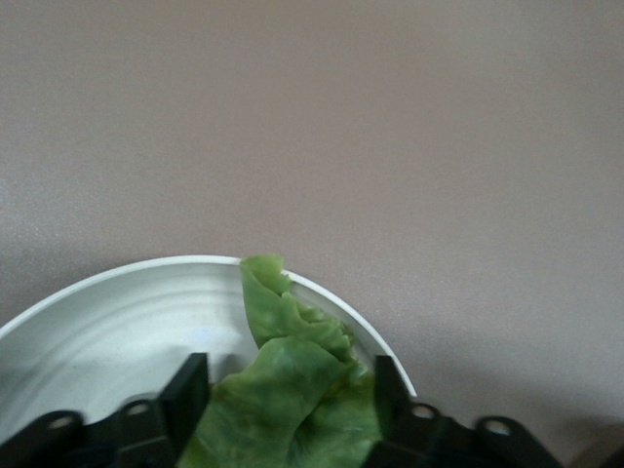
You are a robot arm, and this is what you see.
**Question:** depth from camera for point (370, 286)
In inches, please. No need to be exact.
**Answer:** 7

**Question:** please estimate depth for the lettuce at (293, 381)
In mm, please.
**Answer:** 148

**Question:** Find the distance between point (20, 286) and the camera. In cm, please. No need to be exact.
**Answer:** 15

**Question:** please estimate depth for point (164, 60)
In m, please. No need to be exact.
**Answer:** 0.18

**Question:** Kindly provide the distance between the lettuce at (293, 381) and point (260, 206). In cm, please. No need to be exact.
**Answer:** 8

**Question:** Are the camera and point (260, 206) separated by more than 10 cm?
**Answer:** Yes.

